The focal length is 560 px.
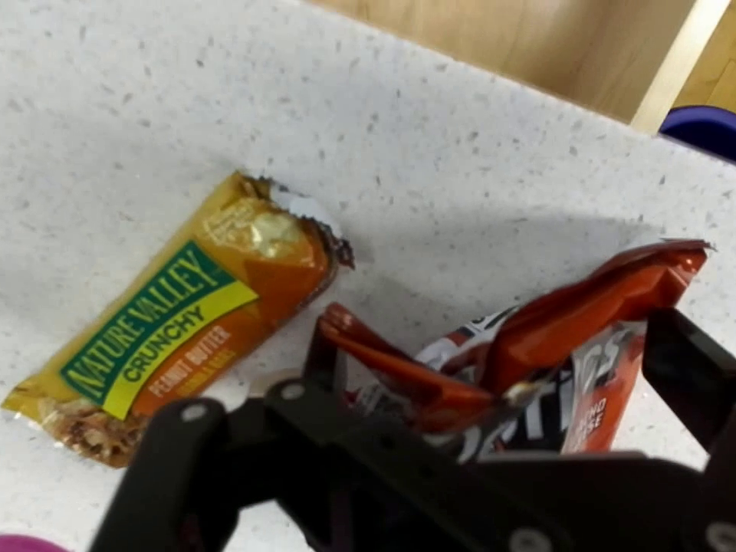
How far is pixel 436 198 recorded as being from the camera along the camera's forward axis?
0.574 feet

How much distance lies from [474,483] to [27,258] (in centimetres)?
17.2

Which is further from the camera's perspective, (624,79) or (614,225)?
(624,79)

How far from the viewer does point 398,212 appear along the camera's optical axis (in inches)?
6.98

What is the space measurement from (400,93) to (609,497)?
0.390 ft

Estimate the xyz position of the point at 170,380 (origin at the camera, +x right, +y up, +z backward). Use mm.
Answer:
(-63, -33, -182)

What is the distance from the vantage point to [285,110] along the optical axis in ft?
0.544

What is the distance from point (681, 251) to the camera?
6.22 inches

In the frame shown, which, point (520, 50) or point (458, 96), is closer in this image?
point (458, 96)

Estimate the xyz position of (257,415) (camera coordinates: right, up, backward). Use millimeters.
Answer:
(-23, -29, -117)

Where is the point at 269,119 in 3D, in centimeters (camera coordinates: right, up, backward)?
(-2.9, 4.6, -16.7)

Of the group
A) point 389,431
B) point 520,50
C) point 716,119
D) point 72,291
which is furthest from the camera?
point 716,119

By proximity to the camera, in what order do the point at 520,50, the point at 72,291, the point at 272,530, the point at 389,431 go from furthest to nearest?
the point at 520,50 → the point at 272,530 → the point at 72,291 → the point at 389,431

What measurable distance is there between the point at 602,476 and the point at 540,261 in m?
0.099

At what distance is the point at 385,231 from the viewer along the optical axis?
0.180m

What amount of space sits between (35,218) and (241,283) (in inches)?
2.95

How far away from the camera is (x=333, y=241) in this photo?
0.170 metres

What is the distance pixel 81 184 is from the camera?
0.586ft

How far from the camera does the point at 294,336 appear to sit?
19.7 cm

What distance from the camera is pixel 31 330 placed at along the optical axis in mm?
202

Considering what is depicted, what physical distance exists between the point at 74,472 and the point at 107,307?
3.36 inches

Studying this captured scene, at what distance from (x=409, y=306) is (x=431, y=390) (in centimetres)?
4.9

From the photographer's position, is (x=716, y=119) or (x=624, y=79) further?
(x=716, y=119)
